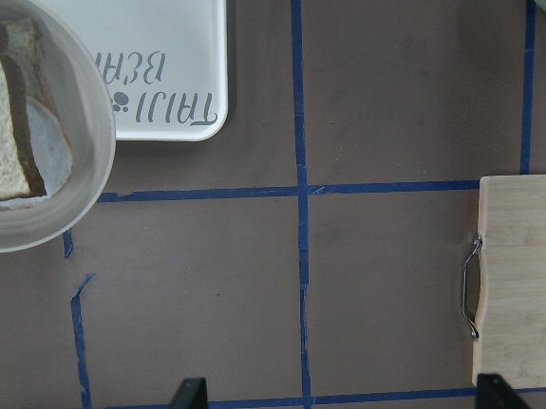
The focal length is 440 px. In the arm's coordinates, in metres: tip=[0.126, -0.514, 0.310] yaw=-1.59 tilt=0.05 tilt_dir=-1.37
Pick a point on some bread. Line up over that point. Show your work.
Bread: pixel (20, 175)
Where the gripper would land: (303, 252)
Error right in the picture ≈ -0.190 m
Error up in the picture ≈ 0.082 m
Picture right, in the arm's axes = (cos(yaw), sin(yaw)) = (cos(-1.59), sin(-1.59)) = (-0.019, -1.000)
Picture up, in the arm's axes = (-sin(yaw), cos(yaw)) = (1.000, -0.019)
Move = error right · picture right + error up · picture up = -0.190 · (-0.019, -1.000) + 0.082 · (1.000, -0.019) = (0.086, 0.188) m
Target = tip + move = (0.126, -0.514) + (0.086, 0.188) = (0.212, -0.326) m
Length of the move = √(0.086² + 0.188²) = 0.207 m
Already lined up (within 0.02 m)? 0.207 ≥ 0.02, so no
